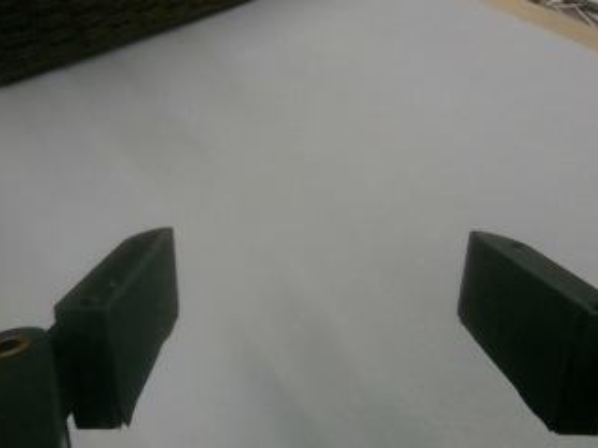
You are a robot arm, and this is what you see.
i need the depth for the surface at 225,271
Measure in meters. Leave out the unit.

0.216

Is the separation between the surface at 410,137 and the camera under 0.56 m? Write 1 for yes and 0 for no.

1

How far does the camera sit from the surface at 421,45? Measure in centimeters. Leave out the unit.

36.6

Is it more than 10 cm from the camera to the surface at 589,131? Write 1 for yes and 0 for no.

1

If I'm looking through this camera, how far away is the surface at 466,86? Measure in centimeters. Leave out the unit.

32.8

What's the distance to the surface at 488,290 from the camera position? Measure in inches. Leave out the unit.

3.4

